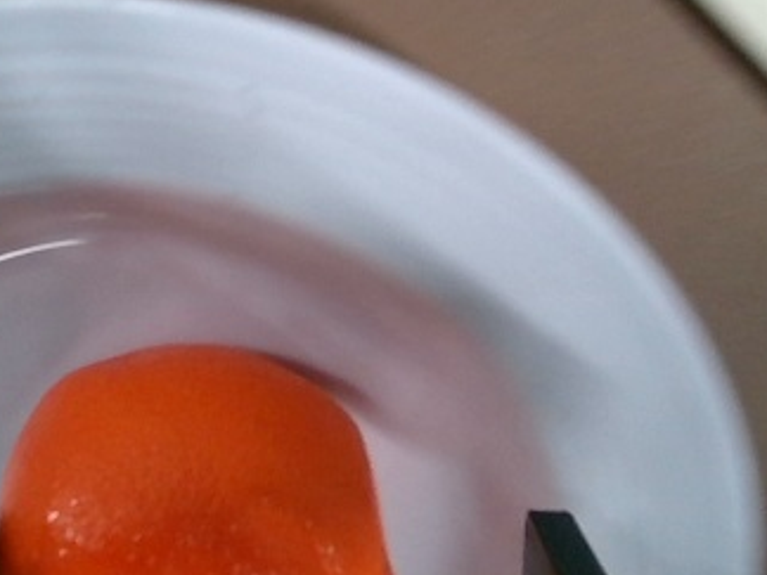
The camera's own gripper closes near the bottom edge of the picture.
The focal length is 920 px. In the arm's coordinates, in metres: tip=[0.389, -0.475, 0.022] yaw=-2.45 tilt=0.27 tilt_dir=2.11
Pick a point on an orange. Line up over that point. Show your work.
Orange: pixel (195, 561)
Spot straight below the gripper: (255, 560)
Offset right in the picture ≈ -0.005 m
Offset up in the picture ≈ 0.026 m
Picture right, in the arm's axes = (cos(yaw), sin(yaw)) = (cos(-2.45), sin(-2.45)) = (-0.770, -0.638)
Picture up, in the arm's axes = (-sin(yaw), cos(yaw)) = (0.638, -0.770)
Move = offset right × picture right + offset up × picture up = -0.005 × (-0.770, -0.638) + 0.026 × (0.638, -0.770) = (0.020, -0.017) m
New position = tip + move = (0.389, -0.475) + (0.020, -0.017) = (0.409, -0.492) m
Length of the move = √(0.020² + (-0.017)²) = 0.026 m
Already lined up (within 0.02 m)? 0.026 ≥ 0.02, so no
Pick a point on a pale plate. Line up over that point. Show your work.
Pale plate: pixel (140, 110)
Spot straight below the gripper: (255, 560)
Offset right in the picture ≈ -0.013 m
Offset up in the picture ≈ 0.083 m
Picture right, in the arm's axes = (cos(yaw), sin(yaw)) = (cos(-2.45), sin(-2.45)) = (-0.770, -0.638)
Picture up, in the arm's axes = (-sin(yaw), cos(yaw)) = (0.638, -0.770)
Move = offset right × picture right + offset up × picture up = -0.013 × (-0.770, -0.638) + 0.083 × (0.638, -0.770) = (0.063, -0.056) m
New position = tip + move = (0.389, -0.475) + (0.063, -0.056) = (0.452, -0.531) m
Length of the move = √(0.063² + (-0.056)²) = 0.084 m
Already lined up (within 0.02 m)? 0.084 ≥ 0.02, so no
